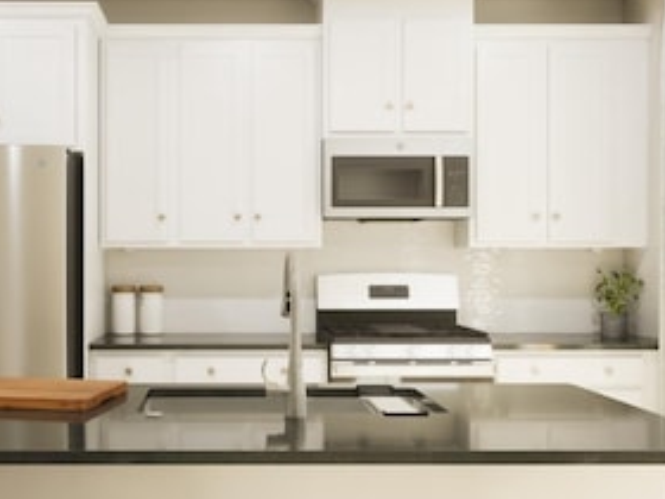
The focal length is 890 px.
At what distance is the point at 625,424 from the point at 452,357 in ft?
7.26

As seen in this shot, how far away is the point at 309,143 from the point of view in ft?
15.1

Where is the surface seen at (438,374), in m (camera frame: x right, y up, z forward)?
(0.50, -0.60, 4.39)

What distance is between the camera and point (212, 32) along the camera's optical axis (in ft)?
14.8

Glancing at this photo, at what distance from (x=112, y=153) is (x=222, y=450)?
2.94 meters

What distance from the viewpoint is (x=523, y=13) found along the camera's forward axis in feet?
16.9

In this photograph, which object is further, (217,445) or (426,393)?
(426,393)

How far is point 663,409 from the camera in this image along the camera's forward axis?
449 centimetres

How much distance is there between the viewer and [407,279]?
191 inches

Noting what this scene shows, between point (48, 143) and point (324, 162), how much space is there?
138 cm

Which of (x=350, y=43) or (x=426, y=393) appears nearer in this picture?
(x=426, y=393)

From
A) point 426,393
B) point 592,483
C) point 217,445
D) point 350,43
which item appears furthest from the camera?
point 350,43

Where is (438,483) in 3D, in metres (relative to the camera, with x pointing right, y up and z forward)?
(0.25, -0.56, 2.17)

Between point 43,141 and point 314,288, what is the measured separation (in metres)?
1.66

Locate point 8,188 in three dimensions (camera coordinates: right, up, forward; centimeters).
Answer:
(-144, 27, 382)

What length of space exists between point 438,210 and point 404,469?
256cm

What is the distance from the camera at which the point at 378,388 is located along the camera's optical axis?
2.72 meters

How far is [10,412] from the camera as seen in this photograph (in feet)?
7.06

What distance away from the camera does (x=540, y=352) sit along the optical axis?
452 cm

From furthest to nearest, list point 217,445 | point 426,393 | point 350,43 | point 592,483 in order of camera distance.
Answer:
1. point 350,43
2. point 426,393
3. point 592,483
4. point 217,445

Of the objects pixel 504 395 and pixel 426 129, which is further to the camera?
pixel 426 129

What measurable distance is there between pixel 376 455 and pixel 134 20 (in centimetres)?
365

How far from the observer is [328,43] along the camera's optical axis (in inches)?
178
